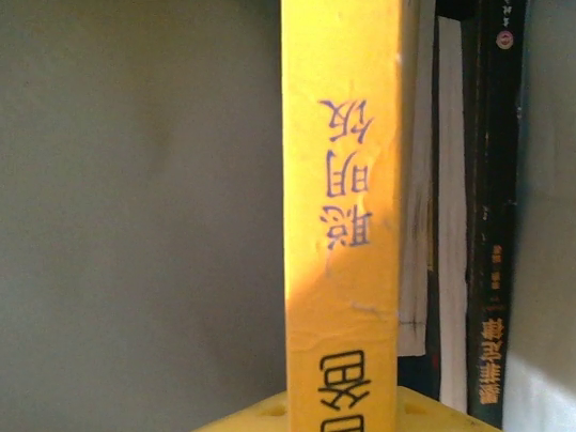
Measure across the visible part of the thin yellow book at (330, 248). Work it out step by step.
Real size ≈ 1.3 cm
Opposite edges: (284, 248), (399, 248)
Apparent size = 399 − 284 = 115 px
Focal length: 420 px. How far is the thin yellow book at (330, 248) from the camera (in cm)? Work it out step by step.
Distance from the camera = focal length × real size / apparent size = 420 × 1.3 / 115 = 4.7 cm
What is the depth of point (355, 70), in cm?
4.5
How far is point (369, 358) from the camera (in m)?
0.05
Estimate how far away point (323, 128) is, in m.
0.04
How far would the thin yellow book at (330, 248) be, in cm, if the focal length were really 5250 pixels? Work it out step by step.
Distance from the camera = focal length × real size / apparent size = 5250 × 1.3 / 115 = 59.3 cm
